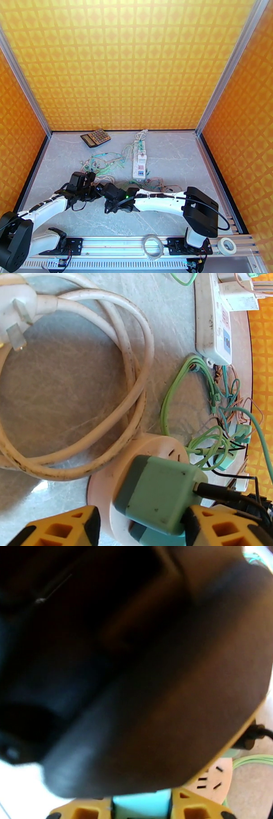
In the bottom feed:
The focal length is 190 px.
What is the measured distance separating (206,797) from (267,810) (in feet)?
0.452

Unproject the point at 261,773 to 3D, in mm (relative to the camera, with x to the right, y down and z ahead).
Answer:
(136, 97, 151)

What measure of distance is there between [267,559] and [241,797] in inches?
14.54

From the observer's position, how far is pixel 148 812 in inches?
2.62

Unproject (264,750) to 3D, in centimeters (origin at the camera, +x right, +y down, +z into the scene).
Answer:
(13.7, 7.0, 15.6)

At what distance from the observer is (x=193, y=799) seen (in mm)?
69

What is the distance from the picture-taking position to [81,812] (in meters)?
0.065

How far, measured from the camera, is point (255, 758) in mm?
153

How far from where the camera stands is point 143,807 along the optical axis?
2.64 inches

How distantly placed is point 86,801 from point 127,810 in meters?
0.018

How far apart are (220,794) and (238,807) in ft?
0.240

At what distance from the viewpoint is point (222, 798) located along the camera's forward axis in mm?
112

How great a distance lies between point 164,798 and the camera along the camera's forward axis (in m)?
0.068

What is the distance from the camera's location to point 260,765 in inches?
6.01

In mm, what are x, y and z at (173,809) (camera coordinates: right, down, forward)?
(15, 51, 62)

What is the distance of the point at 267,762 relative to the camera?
15.3 centimetres
